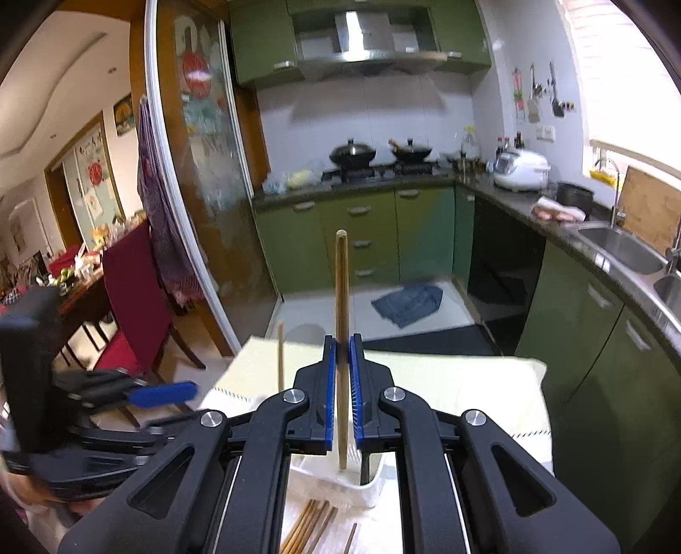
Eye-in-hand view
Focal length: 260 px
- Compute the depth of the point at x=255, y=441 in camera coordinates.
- 2.3 in
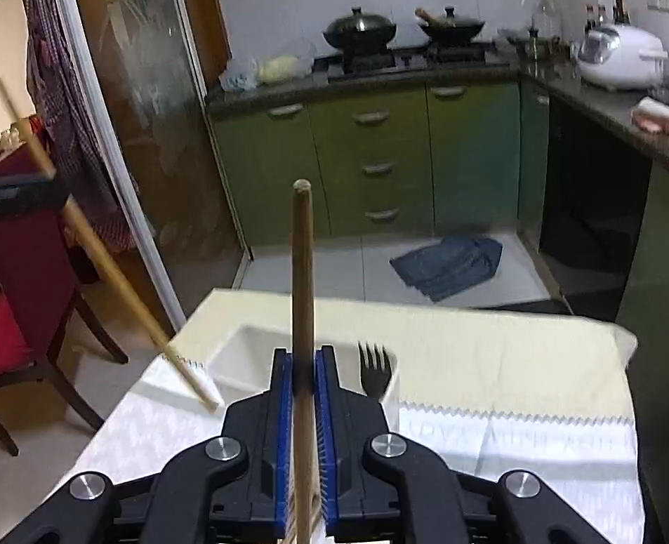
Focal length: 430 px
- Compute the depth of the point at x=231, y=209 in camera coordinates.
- 75.2 in
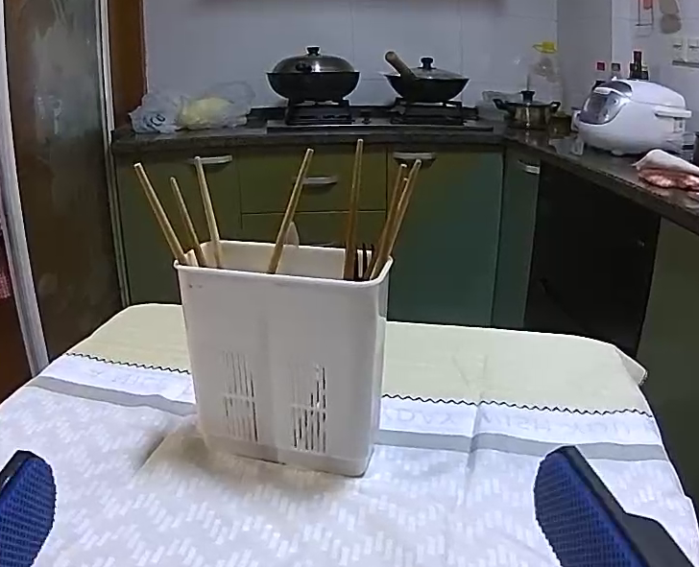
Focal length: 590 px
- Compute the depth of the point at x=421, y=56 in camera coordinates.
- 90.0 in
